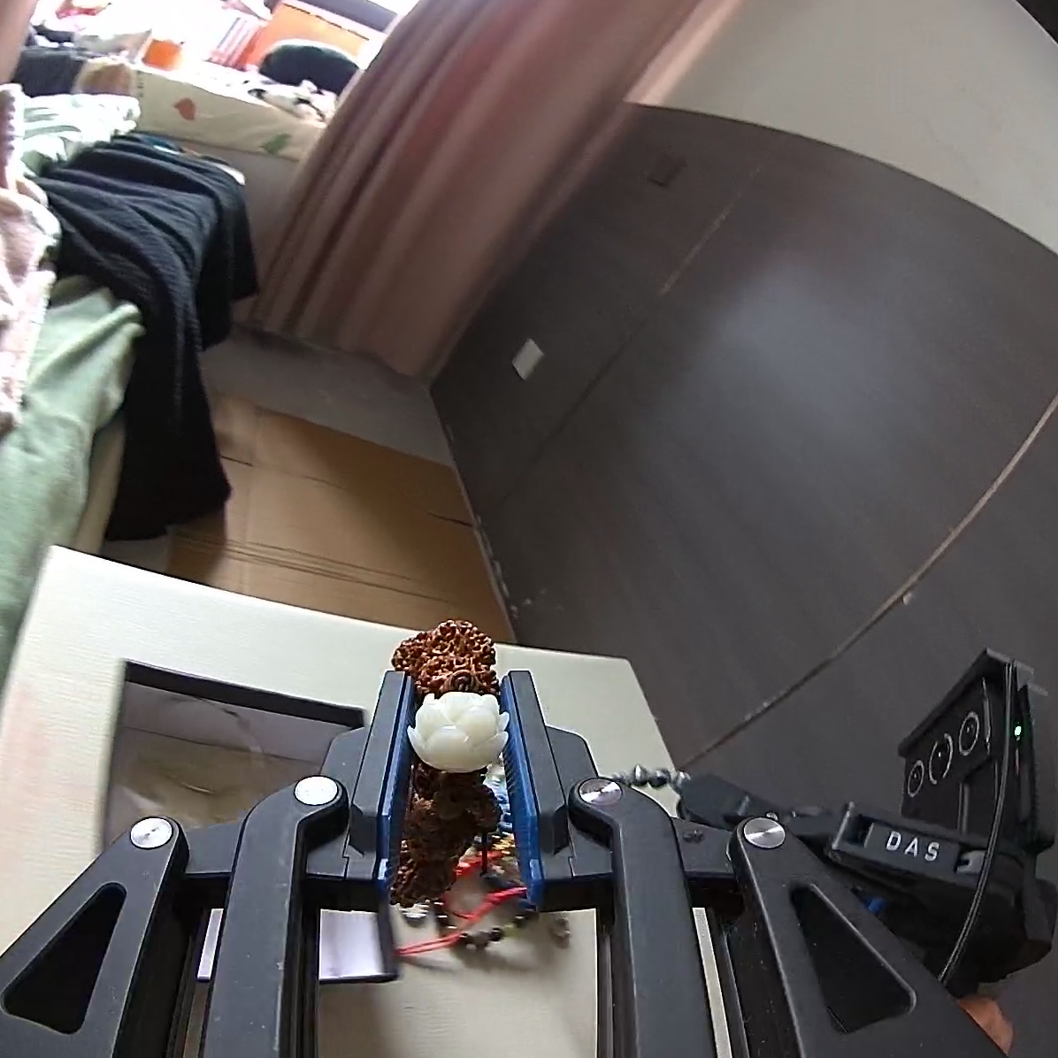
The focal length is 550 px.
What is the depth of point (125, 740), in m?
0.175
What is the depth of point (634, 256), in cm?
102.9
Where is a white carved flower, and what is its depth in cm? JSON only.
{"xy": [456, 735], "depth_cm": 10.3}
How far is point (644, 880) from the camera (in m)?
0.061
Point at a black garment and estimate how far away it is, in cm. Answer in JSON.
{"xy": [181, 272], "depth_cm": 52.6}
